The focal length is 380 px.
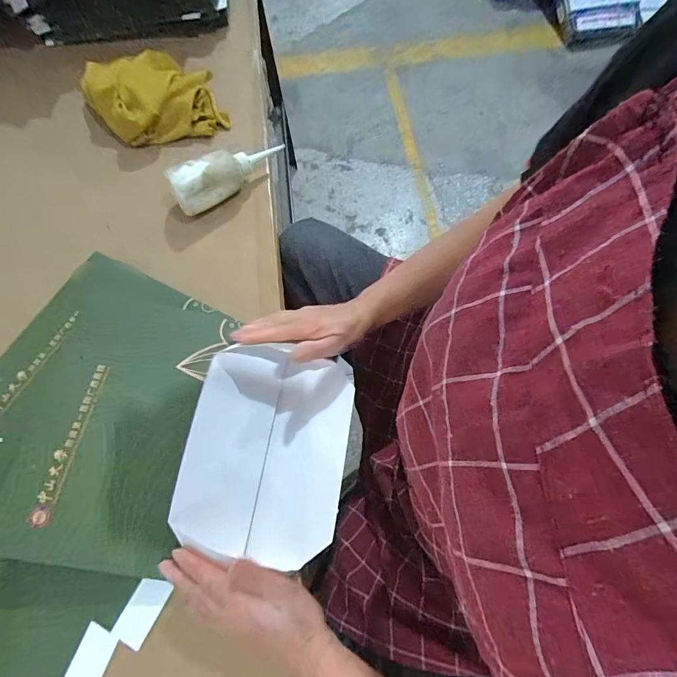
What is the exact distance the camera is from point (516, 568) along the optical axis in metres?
0.139

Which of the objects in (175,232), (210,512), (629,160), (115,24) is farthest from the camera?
(115,24)

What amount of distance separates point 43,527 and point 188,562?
0.144 meters

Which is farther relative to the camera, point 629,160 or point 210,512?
point 210,512

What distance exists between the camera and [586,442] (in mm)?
122

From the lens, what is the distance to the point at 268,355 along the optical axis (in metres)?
0.430

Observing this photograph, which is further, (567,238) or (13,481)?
(13,481)

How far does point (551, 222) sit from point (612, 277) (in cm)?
5.0

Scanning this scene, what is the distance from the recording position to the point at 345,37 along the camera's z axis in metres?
1.926

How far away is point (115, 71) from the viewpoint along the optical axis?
580mm

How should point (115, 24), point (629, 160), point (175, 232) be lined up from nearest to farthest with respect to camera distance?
point (629, 160) → point (175, 232) → point (115, 24)

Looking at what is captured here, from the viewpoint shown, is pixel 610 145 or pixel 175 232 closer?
pixel 610 145

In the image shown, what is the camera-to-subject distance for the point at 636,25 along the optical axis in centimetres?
173.6

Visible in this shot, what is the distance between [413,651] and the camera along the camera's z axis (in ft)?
1.209

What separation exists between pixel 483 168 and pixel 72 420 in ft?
5.350

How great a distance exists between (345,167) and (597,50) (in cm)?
128.1

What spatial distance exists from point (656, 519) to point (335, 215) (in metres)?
1.448

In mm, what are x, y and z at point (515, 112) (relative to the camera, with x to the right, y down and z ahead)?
(773, -989, 1647)

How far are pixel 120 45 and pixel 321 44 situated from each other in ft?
5.333

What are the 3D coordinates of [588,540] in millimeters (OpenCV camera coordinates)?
(81, 65, 121)

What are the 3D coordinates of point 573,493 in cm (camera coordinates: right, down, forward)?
(7.7, 5.1, 12.4)

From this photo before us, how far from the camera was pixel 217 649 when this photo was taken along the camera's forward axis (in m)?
0.342

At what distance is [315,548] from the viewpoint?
362 mm
